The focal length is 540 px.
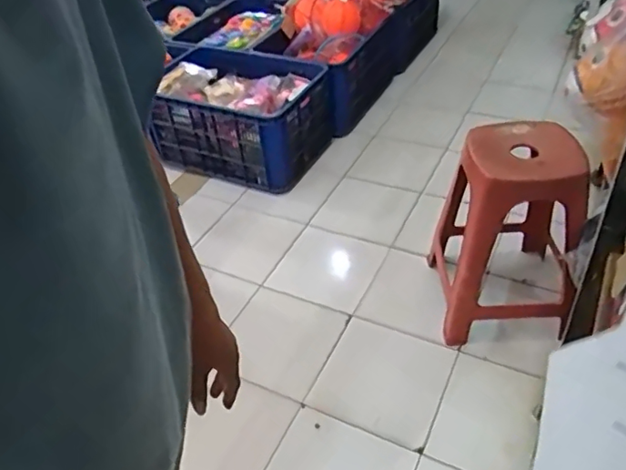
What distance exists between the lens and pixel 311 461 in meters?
1.178

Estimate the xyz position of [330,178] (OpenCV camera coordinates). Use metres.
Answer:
(0.068, -0.214, 2.049)

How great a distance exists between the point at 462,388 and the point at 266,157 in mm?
930

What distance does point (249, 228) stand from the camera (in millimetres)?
1761

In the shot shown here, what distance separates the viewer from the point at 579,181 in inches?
42.75

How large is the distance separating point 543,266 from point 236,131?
1.050 metres

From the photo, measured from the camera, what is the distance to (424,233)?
5.501 feet

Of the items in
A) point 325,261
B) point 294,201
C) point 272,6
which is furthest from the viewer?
point 272,6

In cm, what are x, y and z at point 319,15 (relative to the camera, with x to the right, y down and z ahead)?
(2.8, -89.5, 217.9)

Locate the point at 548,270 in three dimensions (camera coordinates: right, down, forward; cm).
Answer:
(67.6, 10.3, 153.7)

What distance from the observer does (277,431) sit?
4.025ft

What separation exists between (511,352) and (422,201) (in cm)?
67.6

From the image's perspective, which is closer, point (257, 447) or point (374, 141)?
point (257, 447)

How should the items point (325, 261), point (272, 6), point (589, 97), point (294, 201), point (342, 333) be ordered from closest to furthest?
point (589, 97)
point (342, 333)
point (325, 261)
point (294, 201)
point (272, 6)

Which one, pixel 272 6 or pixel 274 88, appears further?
pixel 272 6

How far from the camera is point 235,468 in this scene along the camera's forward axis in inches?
45.68

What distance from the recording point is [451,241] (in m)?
1.540

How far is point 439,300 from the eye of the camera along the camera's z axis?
145.4 cm

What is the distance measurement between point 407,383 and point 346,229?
22.60 inches

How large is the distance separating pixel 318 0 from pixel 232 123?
2.597ft

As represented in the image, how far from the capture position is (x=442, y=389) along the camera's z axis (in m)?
1.297

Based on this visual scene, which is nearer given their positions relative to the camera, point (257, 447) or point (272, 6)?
point (257, 447)

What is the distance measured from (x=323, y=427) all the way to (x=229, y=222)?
2.569ft
